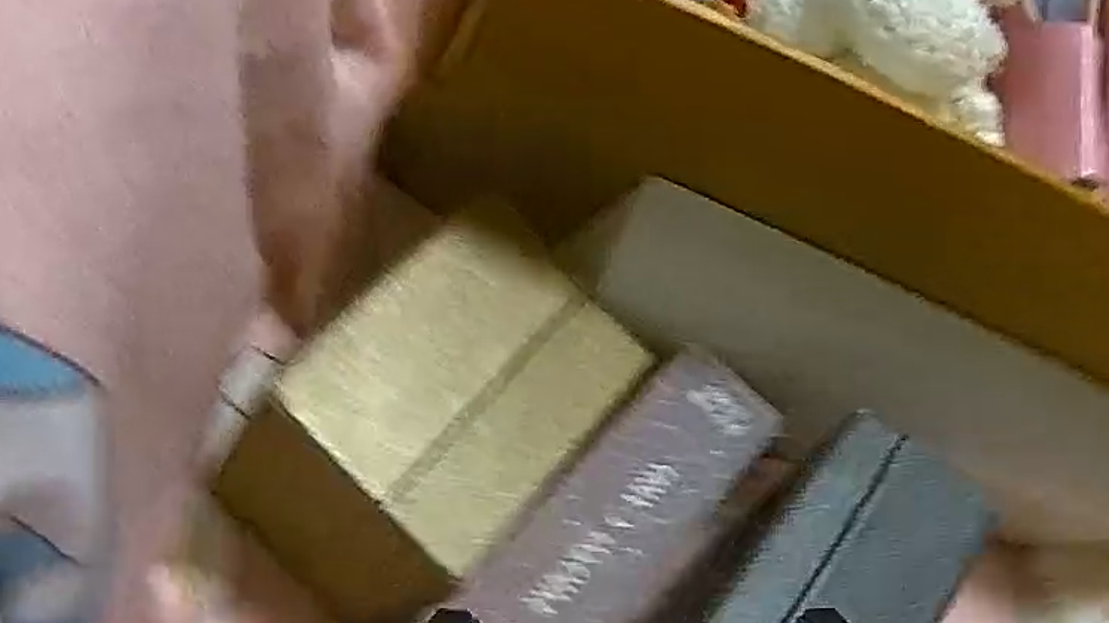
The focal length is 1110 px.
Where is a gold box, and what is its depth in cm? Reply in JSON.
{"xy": [435, 406], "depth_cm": 17.5}
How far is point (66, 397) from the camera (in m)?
0.12
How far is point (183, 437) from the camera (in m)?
0.16
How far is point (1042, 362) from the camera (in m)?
0.24
